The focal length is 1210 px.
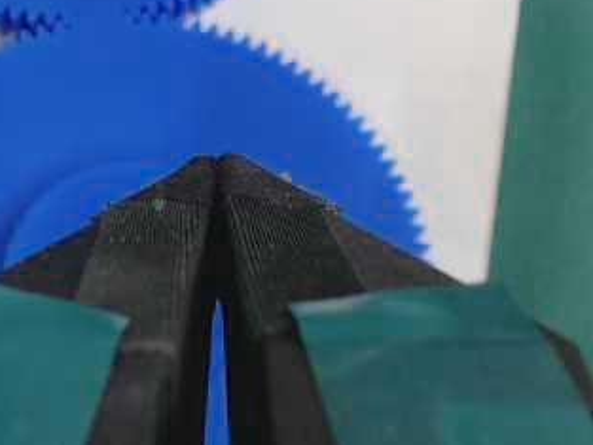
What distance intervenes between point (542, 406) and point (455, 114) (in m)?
0.26

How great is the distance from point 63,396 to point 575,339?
27.2cm

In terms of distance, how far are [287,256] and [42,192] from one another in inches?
7.44

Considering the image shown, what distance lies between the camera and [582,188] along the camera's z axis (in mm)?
348

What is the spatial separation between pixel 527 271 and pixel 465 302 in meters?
0.25

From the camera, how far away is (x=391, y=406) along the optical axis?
0.08 metres

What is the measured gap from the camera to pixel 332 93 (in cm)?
30.9

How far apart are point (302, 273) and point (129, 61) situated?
0.670 ft

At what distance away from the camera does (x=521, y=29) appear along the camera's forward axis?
35.5 cm

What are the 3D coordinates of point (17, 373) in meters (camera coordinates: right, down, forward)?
(-0.019, 0.010, 0.080)

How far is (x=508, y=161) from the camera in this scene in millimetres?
344

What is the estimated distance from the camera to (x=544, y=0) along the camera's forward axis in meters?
0.36

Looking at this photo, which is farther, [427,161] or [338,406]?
[427,161]

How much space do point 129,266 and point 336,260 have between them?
1.9cm

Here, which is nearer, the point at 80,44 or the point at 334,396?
the point at 334,396

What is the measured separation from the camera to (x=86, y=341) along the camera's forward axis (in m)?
0.08

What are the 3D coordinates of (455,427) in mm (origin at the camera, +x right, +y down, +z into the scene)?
(10, 13, 77)

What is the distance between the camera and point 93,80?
299 millimetres

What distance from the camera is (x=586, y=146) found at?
352 mm

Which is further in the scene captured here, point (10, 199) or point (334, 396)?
point (10, 199)

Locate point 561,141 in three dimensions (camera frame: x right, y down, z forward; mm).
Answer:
(75, -23, 350)
